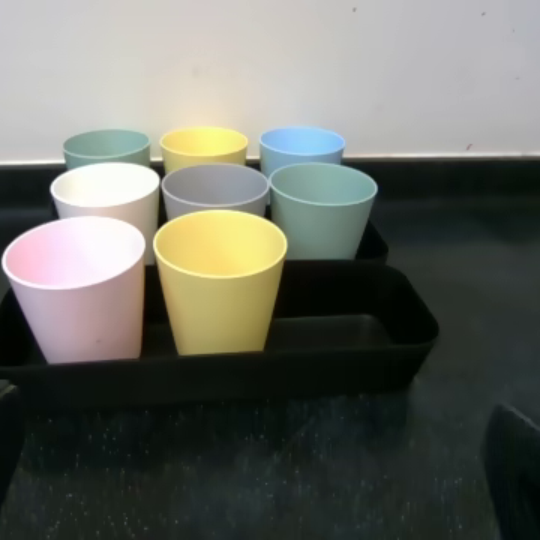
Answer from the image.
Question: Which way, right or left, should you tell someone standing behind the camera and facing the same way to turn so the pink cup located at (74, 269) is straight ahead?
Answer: left

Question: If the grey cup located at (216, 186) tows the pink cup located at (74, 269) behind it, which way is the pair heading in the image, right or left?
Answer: right

